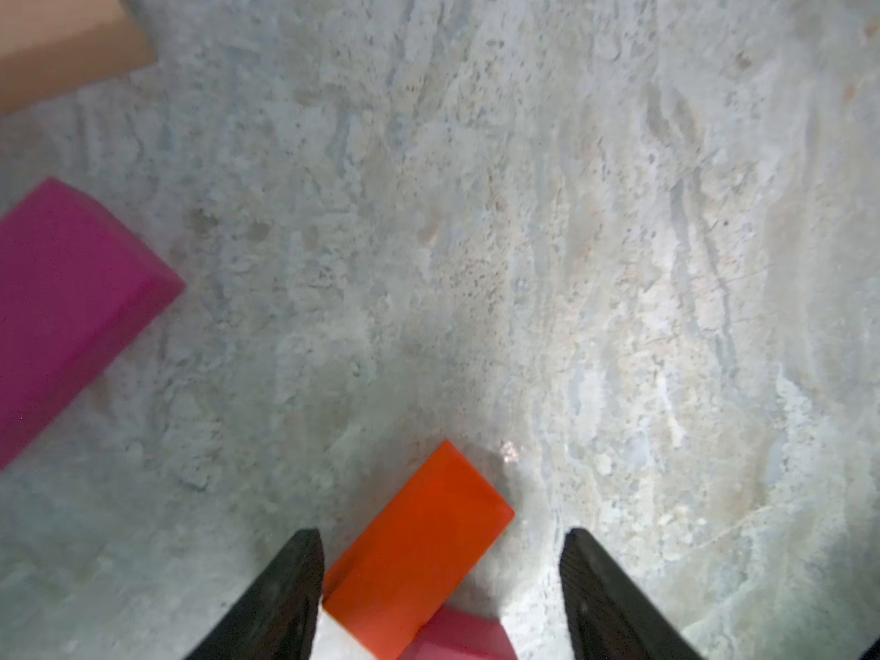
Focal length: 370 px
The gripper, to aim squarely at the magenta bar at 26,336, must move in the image up.
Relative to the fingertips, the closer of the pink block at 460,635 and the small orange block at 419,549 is the small orange block.
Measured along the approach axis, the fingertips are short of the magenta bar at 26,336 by 5 mm.
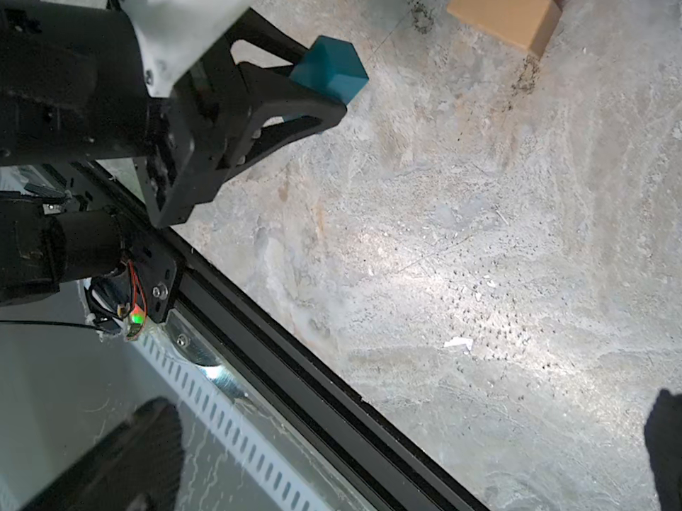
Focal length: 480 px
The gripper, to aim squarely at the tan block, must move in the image up.
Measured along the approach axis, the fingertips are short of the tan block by 234 mm.
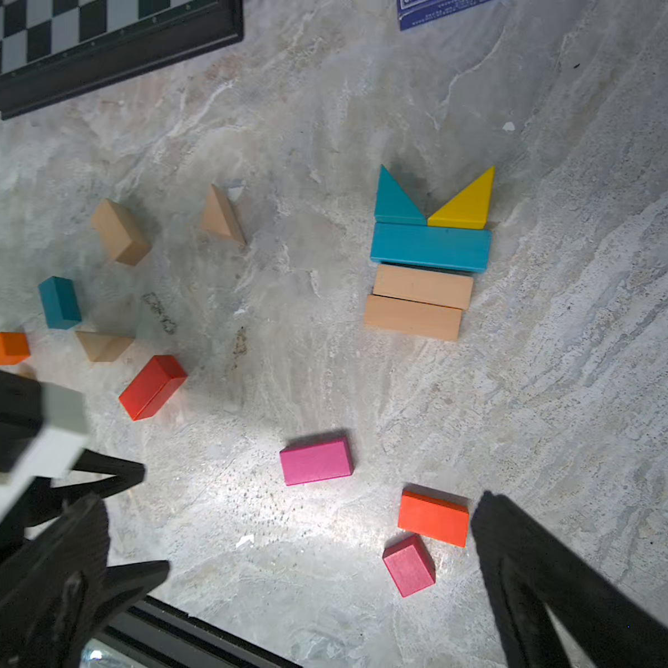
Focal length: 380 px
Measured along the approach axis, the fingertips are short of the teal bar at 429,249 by 241 mm.
